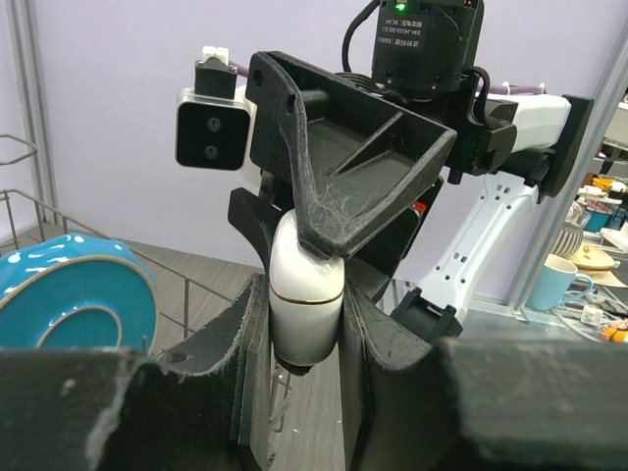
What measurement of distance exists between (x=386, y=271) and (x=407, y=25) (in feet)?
0.447

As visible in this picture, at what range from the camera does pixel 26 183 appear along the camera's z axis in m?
0.781

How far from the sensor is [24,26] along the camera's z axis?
68.1 cm

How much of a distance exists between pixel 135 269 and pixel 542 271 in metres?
0.735

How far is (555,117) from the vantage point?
414mm

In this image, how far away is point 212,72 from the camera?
219mm

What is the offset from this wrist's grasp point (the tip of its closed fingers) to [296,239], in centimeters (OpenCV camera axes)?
(-0.2, -1.8, -3.5)

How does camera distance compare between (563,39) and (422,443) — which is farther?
(563,39)

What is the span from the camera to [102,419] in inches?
1.24

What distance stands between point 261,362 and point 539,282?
821 millimetres

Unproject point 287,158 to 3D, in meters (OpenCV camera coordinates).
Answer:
(-0.014, -0.041, 0.199)

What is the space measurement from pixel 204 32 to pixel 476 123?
574 millimetres

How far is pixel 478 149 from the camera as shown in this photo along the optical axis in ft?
0.880

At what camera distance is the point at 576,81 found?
62.6 centimetres

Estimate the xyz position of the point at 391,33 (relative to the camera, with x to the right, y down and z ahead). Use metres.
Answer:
(0.043, -0.116, 0.217)

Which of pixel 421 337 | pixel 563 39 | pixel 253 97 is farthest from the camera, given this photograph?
pixel 563 39

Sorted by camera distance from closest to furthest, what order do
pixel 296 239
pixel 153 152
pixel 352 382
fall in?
pixel 352 382 → pixel 296 239 → pixel 153 152

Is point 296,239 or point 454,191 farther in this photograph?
point 454,191

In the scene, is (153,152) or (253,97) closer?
(253,97)

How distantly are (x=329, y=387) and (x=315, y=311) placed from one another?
45.2 centimetres

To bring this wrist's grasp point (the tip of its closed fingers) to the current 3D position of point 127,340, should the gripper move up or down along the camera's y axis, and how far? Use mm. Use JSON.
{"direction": "down", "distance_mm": 84}

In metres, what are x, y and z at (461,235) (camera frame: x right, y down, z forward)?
(0.185, -0.002, 0.485)

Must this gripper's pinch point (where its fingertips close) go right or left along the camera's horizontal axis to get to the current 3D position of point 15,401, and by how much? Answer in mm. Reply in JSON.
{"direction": "left", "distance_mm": 21}

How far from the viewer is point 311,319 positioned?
11.2 centimetres

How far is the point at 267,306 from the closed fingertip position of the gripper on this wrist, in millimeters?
38

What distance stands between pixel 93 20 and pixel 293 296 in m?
0.798

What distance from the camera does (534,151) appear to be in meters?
0.457
